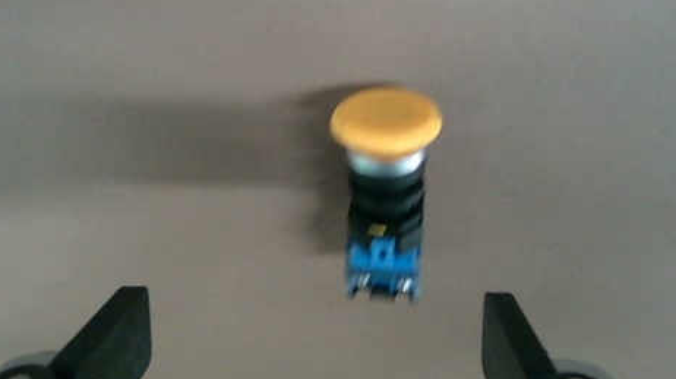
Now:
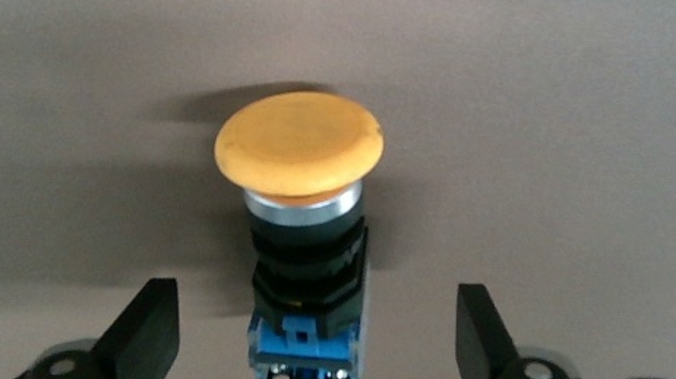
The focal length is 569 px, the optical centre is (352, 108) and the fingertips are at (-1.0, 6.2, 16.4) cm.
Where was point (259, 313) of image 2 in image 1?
[353, 237]
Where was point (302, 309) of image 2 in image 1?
[384, 236]
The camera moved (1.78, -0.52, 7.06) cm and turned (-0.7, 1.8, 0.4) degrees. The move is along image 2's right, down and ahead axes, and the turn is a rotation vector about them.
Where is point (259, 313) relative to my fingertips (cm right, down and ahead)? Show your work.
Match in image 1: (353, 237)
Lens distortion: small
Without the rotation = (353, 237) rotated by (0.7, -1.8, -0.4) degrees = (336, 230)
Shift in y = 230 - 313 = -83 px
Pixels from centre = 230 - 108 = 122 px
Depth = (focal length × move down - pixels from centre × move ahead) / shift = (569 × (-0.52) - 122 × 7.06) / (-83) = (-295.88 - 861.32) / (-83) = -1157.2 / (-83) = 13.9 cm
Right of the camera = (x - centre x) × depth / focal length = (259 - 352) × 13.9 / 569 = -2.3 cm
Down from the camera = (y - centre y) × depth / focal length = (313 - 108) × 13.9 / 569 = 5.0 cm
From the fingertips = (right, down, depth) - fingertips = (-2.3, 5.0, 13.9) - (-1.0, 6.2, 16.4) = (-1.3, -1.2, -2.5) cm
If I closed now, would that point be between the fingertips? maybe
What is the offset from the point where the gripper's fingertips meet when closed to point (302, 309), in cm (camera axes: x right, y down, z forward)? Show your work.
Match in image 1: (384, 236)
Lens distortion: small
Without the rotation = (384, 236) rotated by (0.7, -1.8, -0.4) degrees = (367, 228)
Shift in y = 228 - 309 = -81 px
Pixels from centre = 228 - 108 = 120 px
Depth = (focal length × move down - pixels from centre × move ahead) / shift = (569 × (-0.52) - 120 × 7.06) / (-81) = (-295.88 - 847.2) / (-81) = -1143.08 / (-81) = 14.1 cm
Right of the camera = (x - centre x) × depth / focal length = (302 - 352) × 14.1 / 569 = -1.2 cm
Down from the camera = (y - centre y) × depth / focal length = (309 - 108) × 14.1 / 569 = 5.0 cm
From the fingertips = (right, down, depth) - fingertips = (-1.2, 5.0, 14.1) - (-1.0, 6.2, 16.4) = (-0.2, -1.2, -2.3) cm
If I closed now, would that point be between the fingertips? maybe
